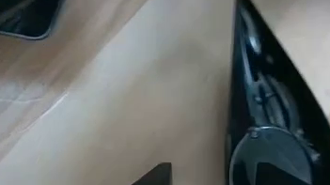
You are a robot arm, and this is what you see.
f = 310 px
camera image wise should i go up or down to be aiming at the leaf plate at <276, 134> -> up
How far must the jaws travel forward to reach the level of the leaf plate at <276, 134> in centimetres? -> roughly 0.7 cm
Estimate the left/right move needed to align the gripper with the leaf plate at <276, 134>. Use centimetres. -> 2.2 cm to the right
